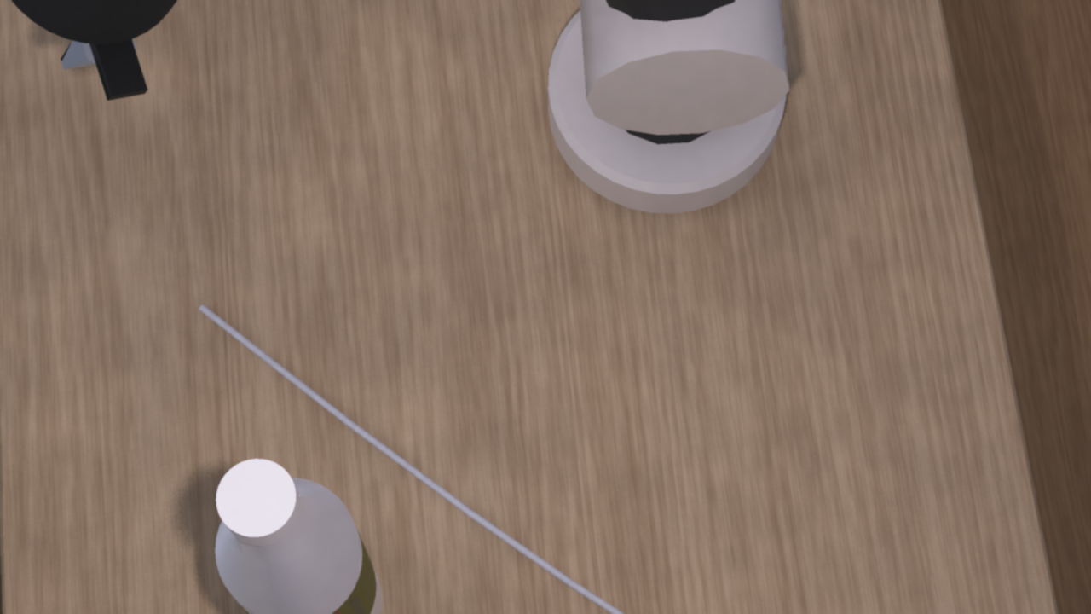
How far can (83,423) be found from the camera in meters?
0.99

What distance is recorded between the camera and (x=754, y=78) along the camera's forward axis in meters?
0.89

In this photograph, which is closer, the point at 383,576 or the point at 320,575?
the point at 320,575

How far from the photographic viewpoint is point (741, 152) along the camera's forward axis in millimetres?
996

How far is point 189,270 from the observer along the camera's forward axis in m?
1.01

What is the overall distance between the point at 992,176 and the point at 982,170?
1.1 cm

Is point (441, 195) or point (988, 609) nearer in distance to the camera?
point (988, 609)

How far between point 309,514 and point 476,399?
220 mm

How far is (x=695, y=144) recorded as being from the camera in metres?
1.00

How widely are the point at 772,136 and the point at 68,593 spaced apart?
418mm

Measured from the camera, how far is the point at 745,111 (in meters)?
0.93

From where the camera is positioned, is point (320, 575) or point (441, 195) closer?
point (320, 575)

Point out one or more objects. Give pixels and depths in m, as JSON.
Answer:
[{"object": "bottle", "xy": [291, 546], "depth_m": 0.768}]

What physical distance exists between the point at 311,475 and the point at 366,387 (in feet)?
0.17

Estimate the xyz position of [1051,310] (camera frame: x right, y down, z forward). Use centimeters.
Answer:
(44.4, 0.3, 172.5)

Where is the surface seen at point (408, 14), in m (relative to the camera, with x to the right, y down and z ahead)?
(-0.074, -0.158, 1.059)

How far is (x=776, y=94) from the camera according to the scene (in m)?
0.91

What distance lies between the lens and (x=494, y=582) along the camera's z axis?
0.96 metres
